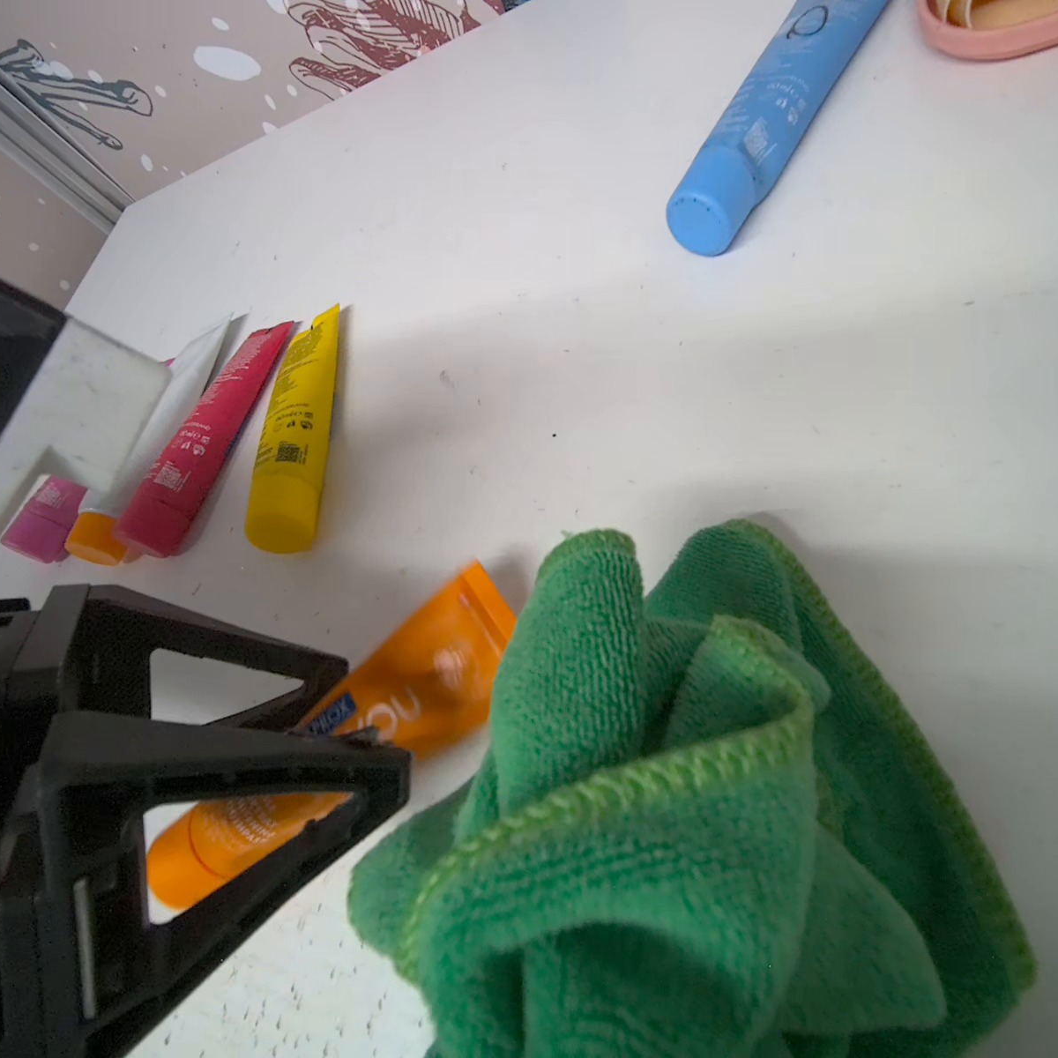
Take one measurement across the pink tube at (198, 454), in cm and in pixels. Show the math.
True span ≈ 13.4 cm
Edges: (138, 550), (280, 323)
Apparent span = √((280 - 138)² + (550 - 323)²) = 268 px
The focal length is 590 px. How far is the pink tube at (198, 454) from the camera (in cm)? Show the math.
Distance = focal length × true span / apparent span = 590 × 13.4 / 268 = 29.5 cm
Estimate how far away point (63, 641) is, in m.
0.126
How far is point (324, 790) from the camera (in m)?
0.129
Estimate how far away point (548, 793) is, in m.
0.066
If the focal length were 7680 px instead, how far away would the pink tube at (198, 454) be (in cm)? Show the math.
Distance = focal length × true span / apparent span = 7680 × 13.4 / 268 = 384.0 cm
